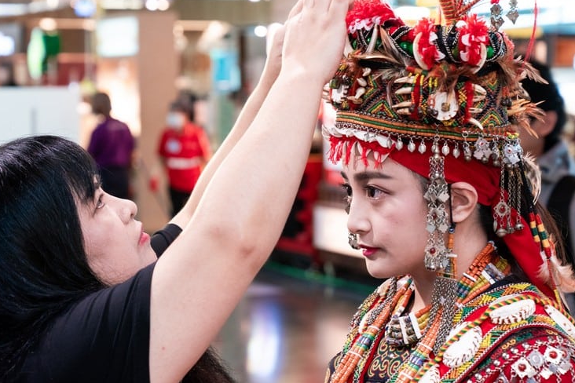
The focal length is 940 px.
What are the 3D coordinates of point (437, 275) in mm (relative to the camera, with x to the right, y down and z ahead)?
(252, 141, 1581)

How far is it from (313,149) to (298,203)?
0.56 metres

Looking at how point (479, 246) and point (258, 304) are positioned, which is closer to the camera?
point (479, 246)

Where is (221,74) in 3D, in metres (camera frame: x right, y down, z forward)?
(-0.82, -1.47, 11.68)

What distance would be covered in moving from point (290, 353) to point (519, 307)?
193 inches

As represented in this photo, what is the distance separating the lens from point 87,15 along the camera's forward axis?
13.8 meters

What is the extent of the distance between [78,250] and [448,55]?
2.05 ft

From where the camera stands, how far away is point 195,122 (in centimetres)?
1084

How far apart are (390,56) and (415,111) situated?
9cm

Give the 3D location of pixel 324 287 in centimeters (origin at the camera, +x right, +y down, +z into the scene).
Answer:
(33, 86, 842)

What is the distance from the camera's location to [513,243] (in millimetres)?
1559

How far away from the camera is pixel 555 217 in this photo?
103 inches

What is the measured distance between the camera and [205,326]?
1219 millimetres

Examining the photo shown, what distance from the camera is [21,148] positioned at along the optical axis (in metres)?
1.43

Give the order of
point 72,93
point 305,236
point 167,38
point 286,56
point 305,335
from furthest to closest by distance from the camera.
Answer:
point 167,38 > point 305,236 > point 305,335 > point 72,93 > point 286,56

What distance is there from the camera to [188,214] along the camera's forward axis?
187cm

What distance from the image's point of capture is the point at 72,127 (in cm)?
495

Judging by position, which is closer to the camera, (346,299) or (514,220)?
(514,220)

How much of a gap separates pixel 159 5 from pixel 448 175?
12.0 m

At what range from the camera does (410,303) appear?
1.73m

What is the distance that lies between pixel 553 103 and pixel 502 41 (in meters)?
1.46

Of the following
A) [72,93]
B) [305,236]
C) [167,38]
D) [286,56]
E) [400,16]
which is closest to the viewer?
[286,56]
